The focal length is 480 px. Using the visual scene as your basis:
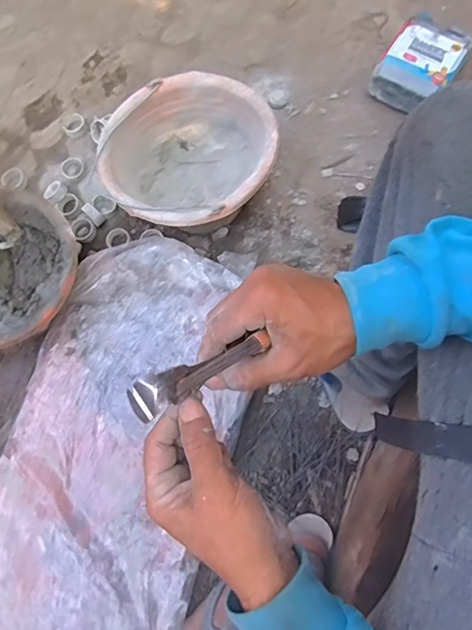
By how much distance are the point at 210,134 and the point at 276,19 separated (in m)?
0.336

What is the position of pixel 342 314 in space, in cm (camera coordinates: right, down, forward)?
(7.1, 0.0, 32.1)

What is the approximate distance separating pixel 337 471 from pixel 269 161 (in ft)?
1.568

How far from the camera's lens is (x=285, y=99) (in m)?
0.902

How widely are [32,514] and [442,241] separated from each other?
2.159ft

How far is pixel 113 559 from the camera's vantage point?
68.5cm

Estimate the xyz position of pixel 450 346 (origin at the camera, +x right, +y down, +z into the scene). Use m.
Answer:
(0.173, 0.026, 0.390)

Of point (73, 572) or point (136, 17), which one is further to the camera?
point (136, 17)

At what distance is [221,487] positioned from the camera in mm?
296

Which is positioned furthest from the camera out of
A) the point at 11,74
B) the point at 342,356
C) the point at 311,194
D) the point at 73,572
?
the point at 11,74

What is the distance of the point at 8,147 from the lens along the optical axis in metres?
0.918

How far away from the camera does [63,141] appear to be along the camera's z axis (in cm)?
91.2

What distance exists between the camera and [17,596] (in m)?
0.678

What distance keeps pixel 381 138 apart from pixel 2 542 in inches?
35.45

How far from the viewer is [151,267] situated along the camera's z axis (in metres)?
0.750

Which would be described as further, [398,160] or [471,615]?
[398,160]

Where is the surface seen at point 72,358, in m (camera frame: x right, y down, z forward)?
(-0.255, 0.068, 0.753)

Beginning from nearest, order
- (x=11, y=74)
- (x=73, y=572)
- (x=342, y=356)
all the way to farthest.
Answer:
1. (x=342, y=356)
2. (x=73, y=572)
3. (x=11, y=74)

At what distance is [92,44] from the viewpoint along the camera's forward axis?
96.3 cm

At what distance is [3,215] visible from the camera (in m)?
0.658

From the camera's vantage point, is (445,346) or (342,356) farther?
(445,346)

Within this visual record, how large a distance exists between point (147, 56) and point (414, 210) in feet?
2.504

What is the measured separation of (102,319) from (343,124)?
558 mm
